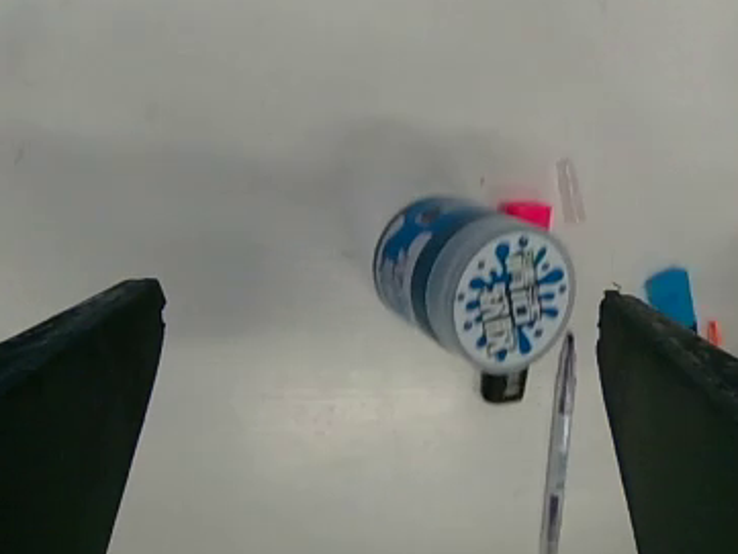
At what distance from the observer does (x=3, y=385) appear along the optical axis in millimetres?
97

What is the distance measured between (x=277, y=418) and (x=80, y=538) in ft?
0.850

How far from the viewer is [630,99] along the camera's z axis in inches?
16.50

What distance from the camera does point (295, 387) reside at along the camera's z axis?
0.378 m

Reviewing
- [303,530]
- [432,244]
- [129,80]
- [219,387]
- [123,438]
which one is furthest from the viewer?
[303,530]

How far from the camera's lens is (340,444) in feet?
1.299

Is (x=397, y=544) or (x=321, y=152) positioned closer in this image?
(x=321, y=152)

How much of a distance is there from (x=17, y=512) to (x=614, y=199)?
380mm

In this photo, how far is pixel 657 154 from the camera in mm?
436

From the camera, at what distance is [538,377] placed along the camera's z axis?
17.25 inches

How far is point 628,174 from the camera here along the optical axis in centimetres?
43.1

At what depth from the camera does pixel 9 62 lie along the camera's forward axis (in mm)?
296

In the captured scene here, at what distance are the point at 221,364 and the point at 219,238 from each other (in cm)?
5.7

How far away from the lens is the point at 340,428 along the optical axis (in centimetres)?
39.4

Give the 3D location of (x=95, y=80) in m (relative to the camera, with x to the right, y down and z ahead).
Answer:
(-0.106, -0.076, 0.309)

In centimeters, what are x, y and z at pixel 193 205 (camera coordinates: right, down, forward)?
(-7.3, -3.0, 33.7)

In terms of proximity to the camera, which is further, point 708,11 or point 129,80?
point 708,11

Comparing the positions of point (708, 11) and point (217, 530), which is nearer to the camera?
point (217, 530)

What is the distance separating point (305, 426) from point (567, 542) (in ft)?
0.634

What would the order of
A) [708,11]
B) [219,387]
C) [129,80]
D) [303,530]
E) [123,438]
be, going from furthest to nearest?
[708,11] → [303,530] → [219,387] → [129,80] → [123,438]

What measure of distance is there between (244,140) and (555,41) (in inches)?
6.52

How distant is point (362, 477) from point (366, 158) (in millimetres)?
158

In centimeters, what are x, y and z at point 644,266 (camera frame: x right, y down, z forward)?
(15.7, -0.6, 45.2)
